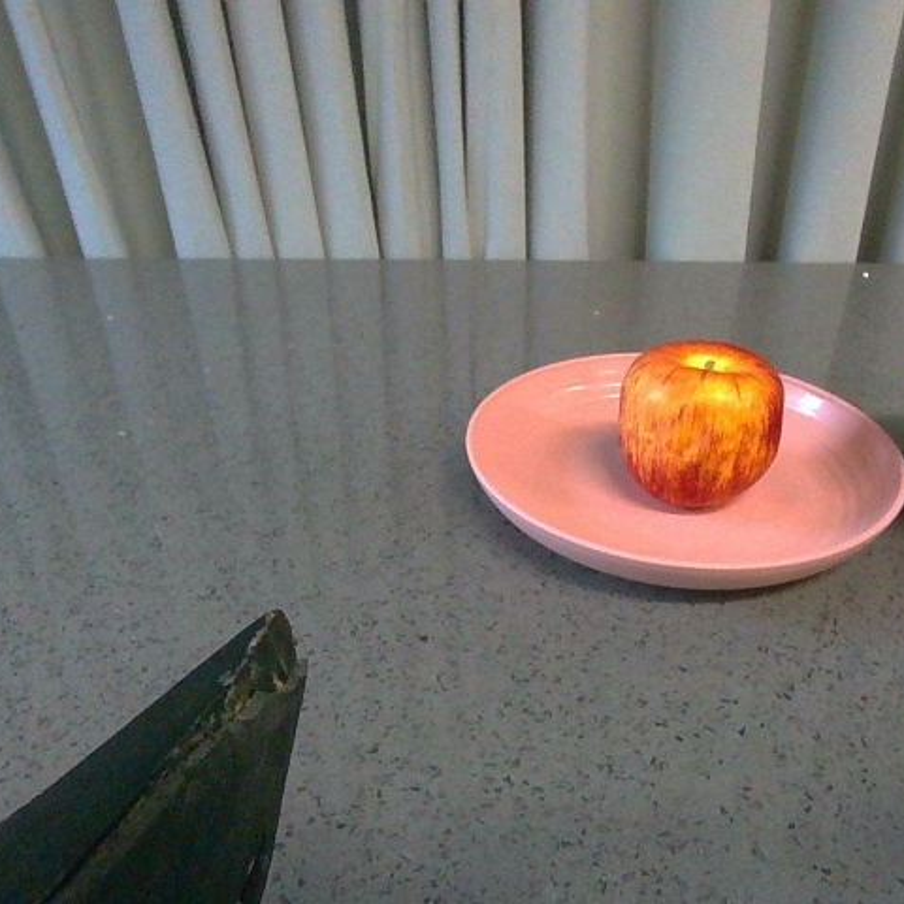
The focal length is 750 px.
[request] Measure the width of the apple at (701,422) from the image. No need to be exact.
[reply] 6 centimetres.
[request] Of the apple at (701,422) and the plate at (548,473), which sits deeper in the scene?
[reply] The plate.
